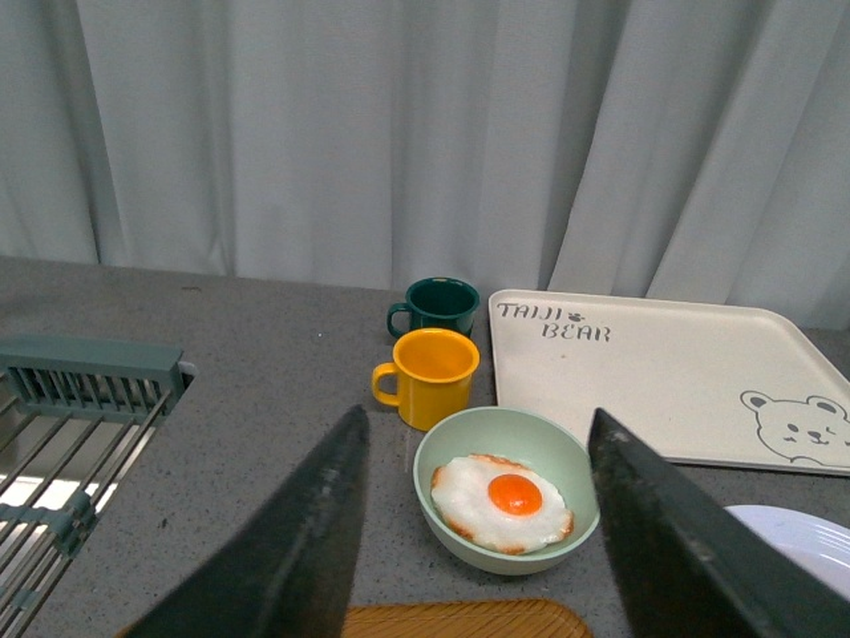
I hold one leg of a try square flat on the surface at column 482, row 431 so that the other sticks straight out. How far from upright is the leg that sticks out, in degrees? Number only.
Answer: 67
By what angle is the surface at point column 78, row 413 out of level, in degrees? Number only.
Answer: 11
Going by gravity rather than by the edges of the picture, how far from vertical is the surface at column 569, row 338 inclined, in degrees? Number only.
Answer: 89
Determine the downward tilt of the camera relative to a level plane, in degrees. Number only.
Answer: 32
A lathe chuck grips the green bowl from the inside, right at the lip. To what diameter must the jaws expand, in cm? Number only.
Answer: 12.7
